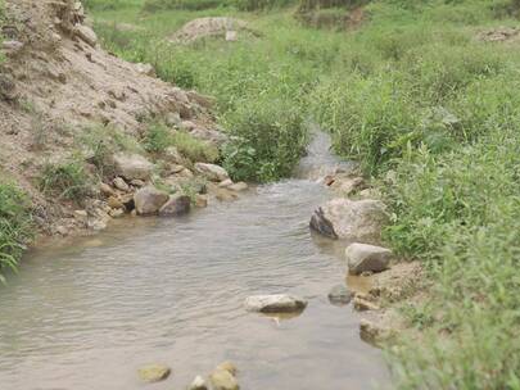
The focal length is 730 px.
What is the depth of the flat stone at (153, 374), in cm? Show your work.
Endpoints: (138, 372), (171, 372)
Actual span ≈ 20.9 cm
Span in the image = 171 - 138 = 33 px
Distance from the camera = focal length × actual span / span in the image = 730 × 20.9 / 33 = 462.3 cm
